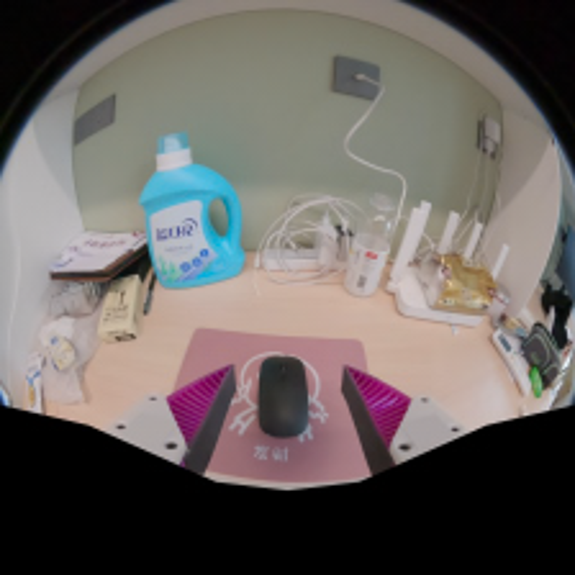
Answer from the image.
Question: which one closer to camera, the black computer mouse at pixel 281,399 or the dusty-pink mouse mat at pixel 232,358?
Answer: The black computer mouse is the nearer one.

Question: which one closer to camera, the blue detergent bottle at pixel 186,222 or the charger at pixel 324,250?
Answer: The blue detergent bottle is the nearer one.

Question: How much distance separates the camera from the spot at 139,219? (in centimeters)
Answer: Maybe 43.6 centimeters.

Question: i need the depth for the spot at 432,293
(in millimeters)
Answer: The camera is 341 millimeters from the spot at 432,293.

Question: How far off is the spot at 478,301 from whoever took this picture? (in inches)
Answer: Around 12.2 inches.

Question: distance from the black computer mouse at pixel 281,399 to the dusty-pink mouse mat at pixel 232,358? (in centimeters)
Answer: approx 10.8 centimeters

